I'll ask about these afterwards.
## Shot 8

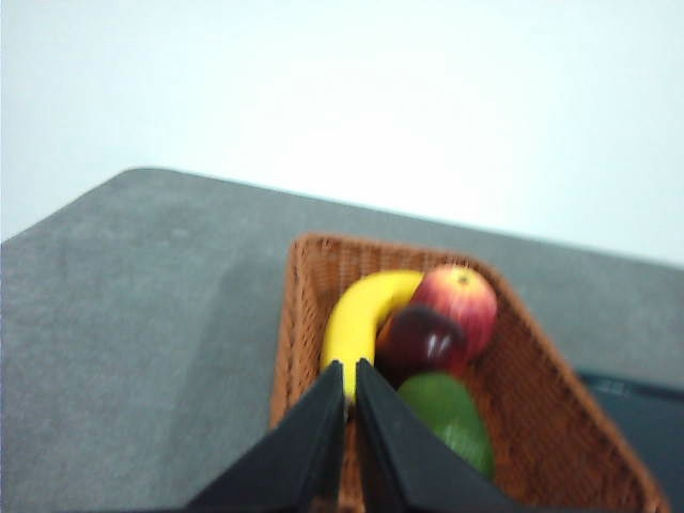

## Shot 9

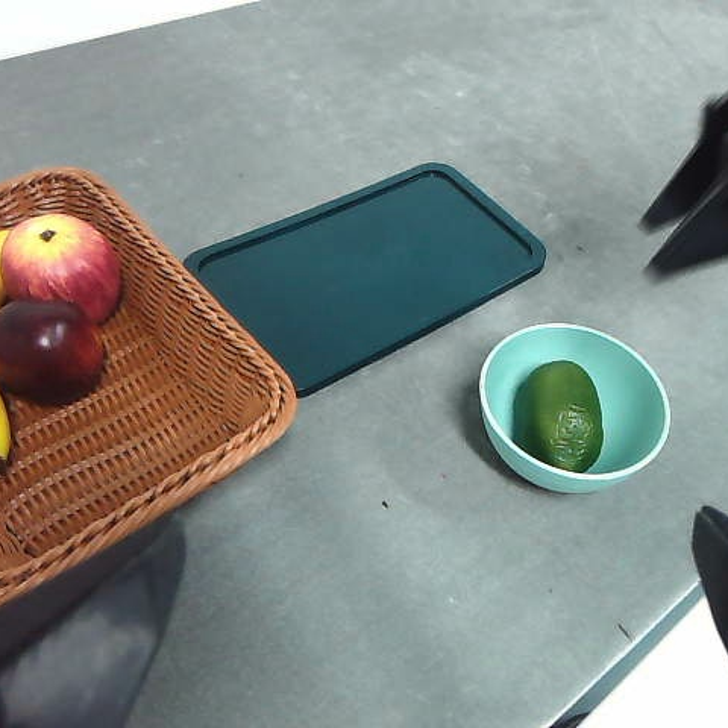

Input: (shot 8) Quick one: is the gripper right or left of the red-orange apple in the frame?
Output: left
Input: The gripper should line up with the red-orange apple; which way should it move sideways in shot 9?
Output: left
